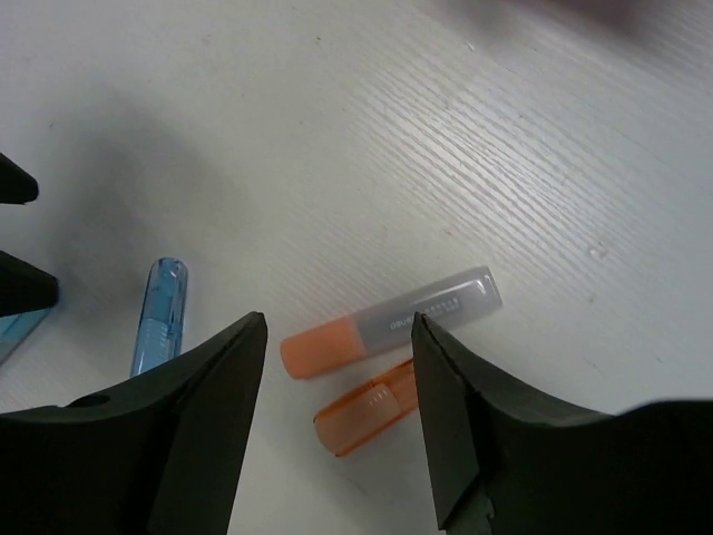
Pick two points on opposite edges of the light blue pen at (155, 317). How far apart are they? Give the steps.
Physical size ≈ 2.5 cm
Endpoints: (140, 315), (182, 322)
Apparent size = sqrt((182 - 140)^2 + (322 - 315)^2) = 43 px
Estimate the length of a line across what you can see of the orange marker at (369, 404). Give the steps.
Physical size ≈ 2.5 cm
Endpoints: (358, 387), (385, 428)
Apparent size = sqrt((385 - 358)^2 + (428 - 387)^2) = 49 px
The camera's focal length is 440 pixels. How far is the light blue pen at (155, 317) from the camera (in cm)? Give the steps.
Distance = focal length * physical size / apparent size = 440 * 2.5 / 43 = 25.6 cm
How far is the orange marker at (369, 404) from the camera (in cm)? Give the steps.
Distance = focal length * physical size / apparent size = 440 * 2.5 / 49 = 22.4 cm
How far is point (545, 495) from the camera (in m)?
0.055
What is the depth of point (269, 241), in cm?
25.1
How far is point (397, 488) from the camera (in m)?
0.238
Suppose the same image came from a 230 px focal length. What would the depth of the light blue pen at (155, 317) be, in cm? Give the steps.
Distance = focal length * physical size / apparent size = 230 * 2.5 / 43 = 13.4 cm
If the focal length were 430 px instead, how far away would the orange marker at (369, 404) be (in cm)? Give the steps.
Distance = focal length * physical size / apparent size = 430 * 2.5 / 49 = 21.9 cm
